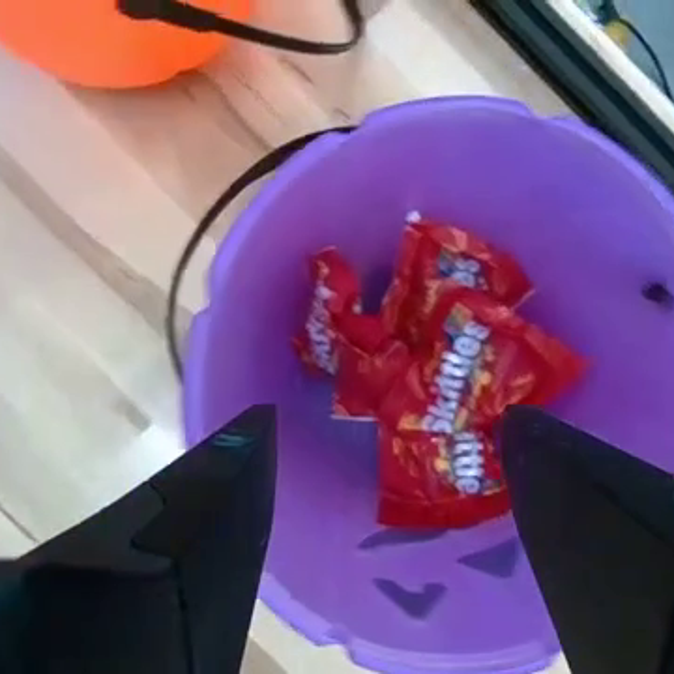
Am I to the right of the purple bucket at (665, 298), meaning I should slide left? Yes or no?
no
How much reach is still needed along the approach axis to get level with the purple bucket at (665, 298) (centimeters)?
10.6
